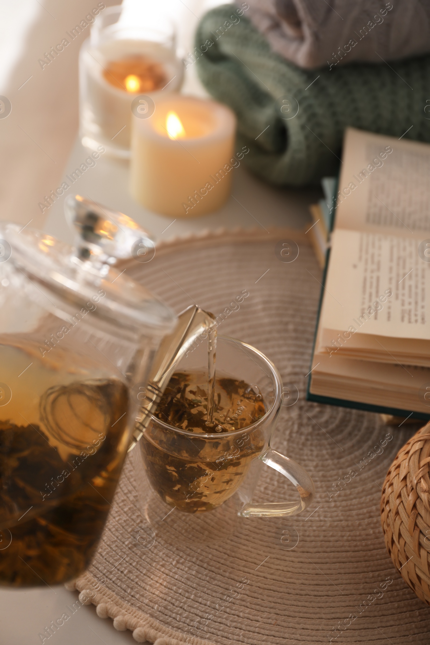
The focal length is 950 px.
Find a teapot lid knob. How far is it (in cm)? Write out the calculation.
Location: (104, 233)
Opposite edges: (64, 211), (153, 252)
Apparent size = √((153 - 64)² + (252 - 211)²) = 98 px
Real size ≈ 4.2 cm
Distance = focal length × real size / apparent size = 950 × 4.2 / 98 = 40.7 cm
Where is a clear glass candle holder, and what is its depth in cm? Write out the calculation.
Location: (123, 75)
Opposite edges: (95, 150), (142, 16)
Apparent size = √((142 - 95)² + (150 - 16)²) = 142 px
Real size ≈ 10.4 cm
Distance = focal length × real size / apparent size = 950 × 10.4 / 142 = 69.6 cm
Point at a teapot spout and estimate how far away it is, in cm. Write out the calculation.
Location: (171, 360)
Opposite edges: (128, 449), (199, 307)
Apparent size = √((199 - 128)² + (449 - 307)²) = 159 px
Real size ≈ 7.3 cm
Distance = focal length × real size / apparent size = 950 × 7.3 / 159 = 43.6 cm
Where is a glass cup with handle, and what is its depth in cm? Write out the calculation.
Location: (219, 452)
Opposite edges: (156, 523), (268, 359)
Apparent size = √((268 - 156)² + (523 - 359)²) = 199 px
Real size ≈ 9.5 cm
Distance = focal length × real size / apparent size = 950 × 9.5 / 199 = 45.4 cm
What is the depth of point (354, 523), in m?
0.485
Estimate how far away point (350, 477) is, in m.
0.506
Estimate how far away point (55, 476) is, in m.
0.383
